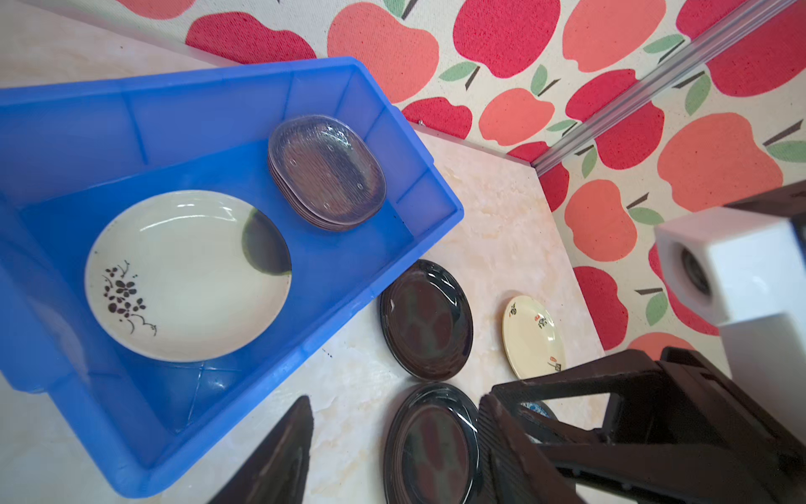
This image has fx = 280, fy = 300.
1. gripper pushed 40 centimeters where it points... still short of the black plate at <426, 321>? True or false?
false
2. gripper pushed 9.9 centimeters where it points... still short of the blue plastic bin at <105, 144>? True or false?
true
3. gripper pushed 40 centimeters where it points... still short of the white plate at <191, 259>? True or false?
false
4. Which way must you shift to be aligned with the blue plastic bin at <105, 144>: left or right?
My answer: left.
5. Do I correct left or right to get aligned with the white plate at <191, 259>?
Confirmed: left.
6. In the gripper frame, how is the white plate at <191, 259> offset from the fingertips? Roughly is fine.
Measured from the fingertips in the tool frame, the white plate at <191, 259> lies 0.19 meters left, 0.04 meters down and 0.17 meters forward.
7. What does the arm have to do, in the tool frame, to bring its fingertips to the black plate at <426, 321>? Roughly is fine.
Using the gripper's own axes, the move from the fingertips to the black plate at <426, 321> is 0.04 meters right, 0.17 meters down and 0.24 meters forward.
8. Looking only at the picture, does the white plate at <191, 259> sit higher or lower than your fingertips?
The white plate at <191, 259> is higher in the picture.
